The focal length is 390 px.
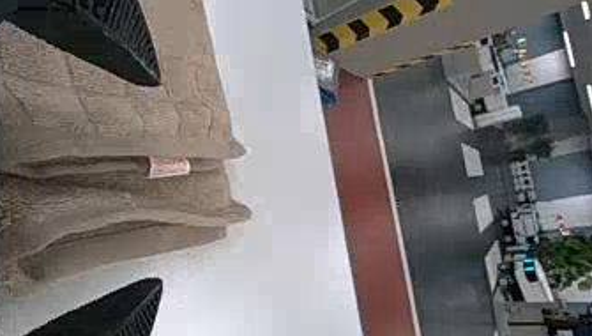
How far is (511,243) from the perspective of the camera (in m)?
8.16

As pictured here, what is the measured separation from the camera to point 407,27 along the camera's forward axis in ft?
6.95

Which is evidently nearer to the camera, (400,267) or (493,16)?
(493,16)

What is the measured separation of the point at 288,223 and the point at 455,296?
4067 mm

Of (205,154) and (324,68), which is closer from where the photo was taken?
(205,154)

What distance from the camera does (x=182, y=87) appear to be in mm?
272

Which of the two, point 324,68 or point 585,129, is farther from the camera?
point 585,129

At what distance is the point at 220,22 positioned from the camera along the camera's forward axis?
32.6 centimetres

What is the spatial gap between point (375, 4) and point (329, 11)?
0.858 ft

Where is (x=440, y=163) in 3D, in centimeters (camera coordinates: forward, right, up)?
(458.4, 176.3, 5.1)

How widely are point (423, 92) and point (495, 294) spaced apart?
11.463 ft

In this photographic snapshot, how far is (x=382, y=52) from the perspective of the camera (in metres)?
2.40

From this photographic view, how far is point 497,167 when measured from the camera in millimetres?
9701

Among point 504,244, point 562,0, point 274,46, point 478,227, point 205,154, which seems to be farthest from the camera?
point 504,244

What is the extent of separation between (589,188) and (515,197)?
7.915 feet

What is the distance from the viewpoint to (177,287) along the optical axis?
9.69 inches

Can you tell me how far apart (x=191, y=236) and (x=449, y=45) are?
2601 mm

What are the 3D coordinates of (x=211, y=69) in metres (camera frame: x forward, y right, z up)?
(0.302, -0.065, 0.075)

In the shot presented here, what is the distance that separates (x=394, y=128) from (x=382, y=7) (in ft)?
4.94

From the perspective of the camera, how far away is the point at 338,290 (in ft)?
1.30

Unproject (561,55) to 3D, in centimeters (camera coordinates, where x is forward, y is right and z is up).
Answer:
(1046.9, 745.4, 315.5)

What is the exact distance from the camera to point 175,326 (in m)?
0.24

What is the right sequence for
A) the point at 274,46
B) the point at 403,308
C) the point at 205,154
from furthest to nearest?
the point at 403,308 > the point at 274,46 > the point at 205,154
